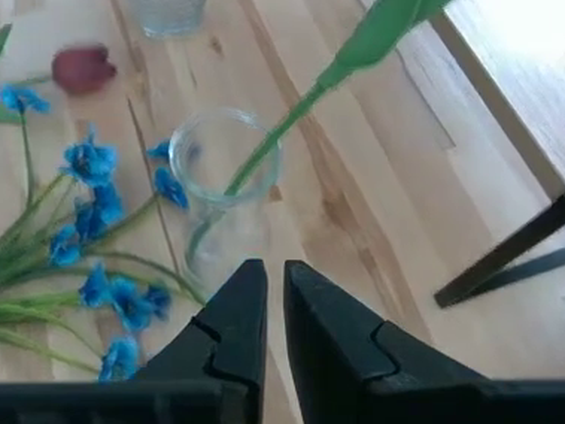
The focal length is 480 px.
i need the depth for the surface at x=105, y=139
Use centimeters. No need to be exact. Approximately 35 cm.
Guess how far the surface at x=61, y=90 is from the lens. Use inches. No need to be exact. Approximately 15 in.
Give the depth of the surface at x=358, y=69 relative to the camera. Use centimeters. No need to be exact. Approximately 17 cm.
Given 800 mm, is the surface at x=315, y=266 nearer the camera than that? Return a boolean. True
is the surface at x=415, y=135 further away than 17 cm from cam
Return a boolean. True
